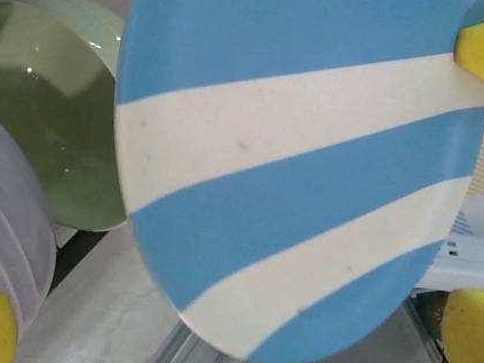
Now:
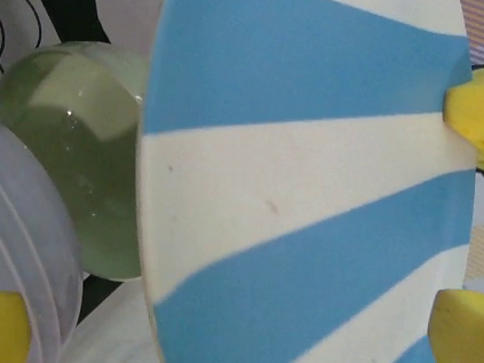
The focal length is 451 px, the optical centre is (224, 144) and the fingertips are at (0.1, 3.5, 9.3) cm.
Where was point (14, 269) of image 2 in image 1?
out of view
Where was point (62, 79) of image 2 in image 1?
[15, 35]
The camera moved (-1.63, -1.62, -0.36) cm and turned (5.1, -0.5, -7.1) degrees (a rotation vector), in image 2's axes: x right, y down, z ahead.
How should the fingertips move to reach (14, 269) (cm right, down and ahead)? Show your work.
Match in image 1: out of view, so can't triangulate
Depth: about 15.6 cm
Right of the camera = (x - centre x) * depth / focal length = (14 - 224) * 15.6 / 451 = -7.3 cm
Down from the camera = (y - centre y) * depth / focal length = (269 - 144) * 15.6 / 451 = 4.3 cm
From the fingertips = (right, down, depth) - fingertips = (-7.3, 4.3, 15.6) - (0.1, 3.5, 9.3) = (-7.4, 0.8, 6.3) cm
If I closed now, would that point be between the fingertips? no
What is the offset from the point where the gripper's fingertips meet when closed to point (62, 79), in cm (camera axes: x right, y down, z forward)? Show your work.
Match in image 1: (15, 35)
Lens distortion: small
With the camera's turn undone = (15, 35) rotated by (-5.1, 0.5, 7.1) degrees = (36, 53)
Shift in x = 36 - 62 = -26 px
Pixels from centre = 36 - 224 = -188 px
Depth = (focal length * move right - pixels from centre * move ahead) / shift = (451 * (-1.63) - (-188) * (-0.36)) / (-26) = (-735.13 - 67.68) / (-26) = -802.81 / (-26) = 30.9 cm
Right of the camera = (x - centre x) * depth / focal length = (62 - 224) * 30.9 / 451 = -11.1 cm
Down from the camera = (y - centre y) * depth / focal length = (79 - 144) * 30.9 / 451 = -4.5 cm
From the fingertips = (right, down, depth) - fingertips = (-11.1, -4.5, 30.9) - (0.1, 3.5, 9.3) = (-11.2, -8.0, 21.6) cm
If I closed now, would that point be between the fingertips? no
